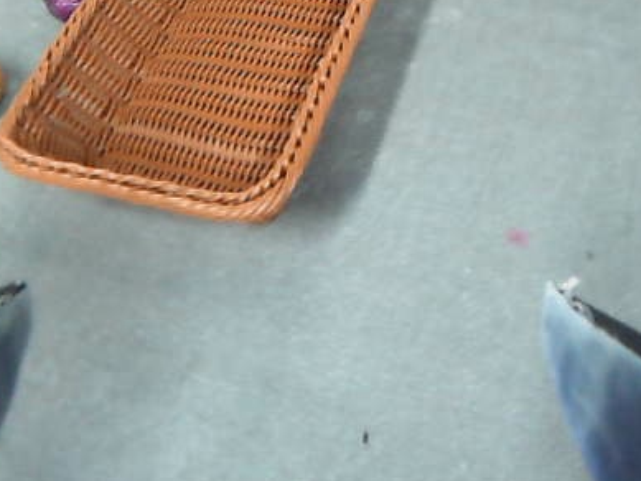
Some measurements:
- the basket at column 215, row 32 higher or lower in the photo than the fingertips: higher
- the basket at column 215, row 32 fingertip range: 0.41 metres
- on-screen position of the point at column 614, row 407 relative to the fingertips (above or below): below
